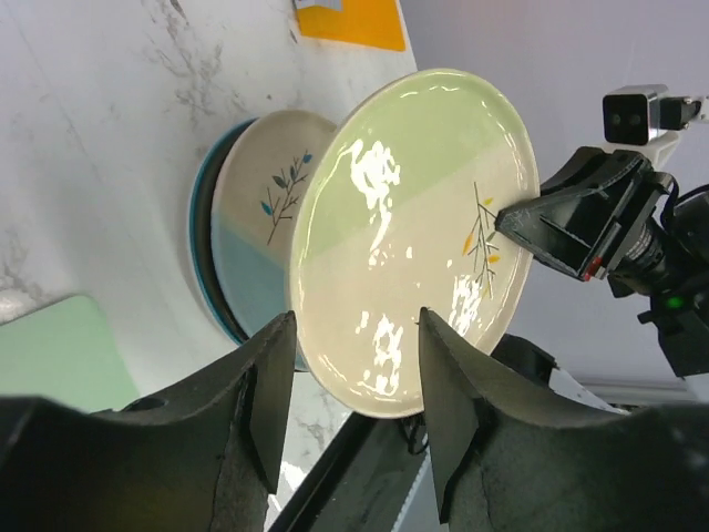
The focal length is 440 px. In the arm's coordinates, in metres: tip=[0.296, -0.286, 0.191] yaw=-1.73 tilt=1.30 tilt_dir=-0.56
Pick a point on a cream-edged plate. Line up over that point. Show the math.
Cream-edged plate: pixel (394, 237)
Going straight down, the gripper lands at: (110, 339)
Offset right in the image ≈ 0.079 m
Offset up in the image ≈ 0.054 m
Image right, in the arm's axes = (cos(yaw), sin(yaw)) = (cos(-1.73), sin(-1.73)) = (-0.159, -0.987)
Image up, in the arm's axes = (-sin(yaw), cos(yaw)) = (0.987, -0.159)
Move = offset right · image right + offset up · image up = 0.079 · (-0.159, -0.987) + 0.054 · (0.987, -0.159) = (0.041, -0.087) m
Target = tip + move = (0.296, -0.286) + (0.041, -0.087) = (0.337, -0.373) m
Distance to move = √(0.041² + (-0.087)²) = 0.096 m
Already lined up (within 0.02 m)? 0.096 ≥ 0.02, so no
